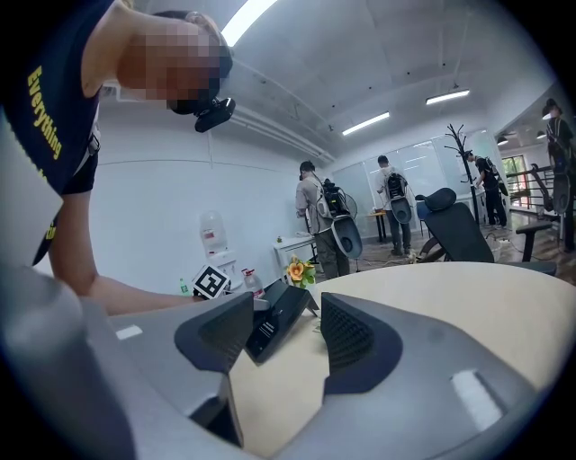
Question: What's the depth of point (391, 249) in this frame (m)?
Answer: 2.480

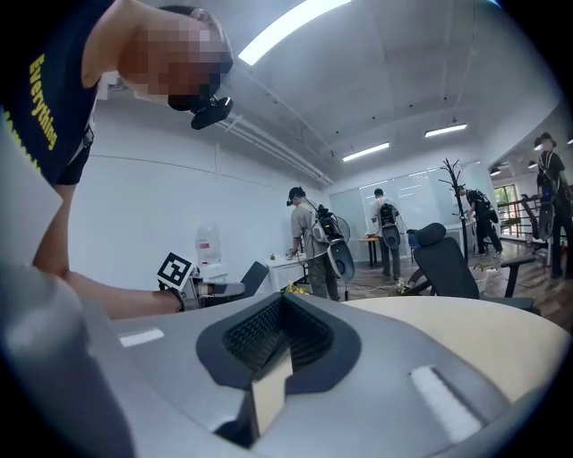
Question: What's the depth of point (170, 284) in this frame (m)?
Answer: 0.196

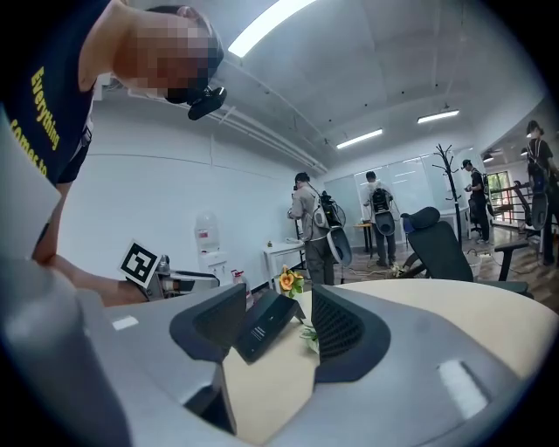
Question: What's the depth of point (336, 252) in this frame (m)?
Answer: 1.329

